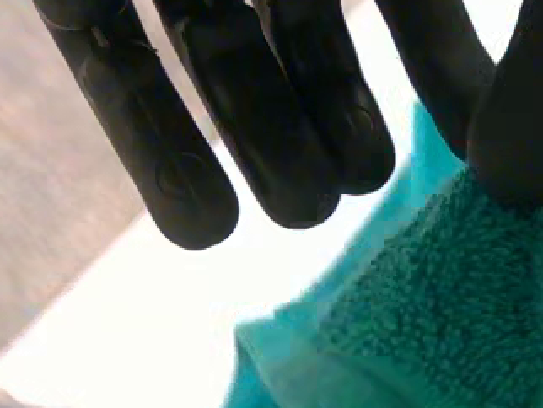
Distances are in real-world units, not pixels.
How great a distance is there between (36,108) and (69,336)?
0.691 feet

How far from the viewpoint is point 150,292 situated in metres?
0.465

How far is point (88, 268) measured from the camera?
2.081 ft

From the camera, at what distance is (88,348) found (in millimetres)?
465

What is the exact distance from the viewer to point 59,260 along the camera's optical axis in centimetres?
62.4

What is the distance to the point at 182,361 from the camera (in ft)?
1.144

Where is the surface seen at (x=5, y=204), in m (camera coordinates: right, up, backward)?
(-0.223, -0.001, -0.603)

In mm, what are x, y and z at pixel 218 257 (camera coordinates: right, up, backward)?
(-32, -34, -429)

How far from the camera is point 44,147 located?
61.3 centimetres

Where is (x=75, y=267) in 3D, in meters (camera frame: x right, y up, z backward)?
(-0.175, -0.058, -0.630)

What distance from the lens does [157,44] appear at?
25.55 inches

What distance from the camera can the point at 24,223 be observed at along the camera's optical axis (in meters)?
0.610

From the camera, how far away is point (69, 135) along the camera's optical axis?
0.622m
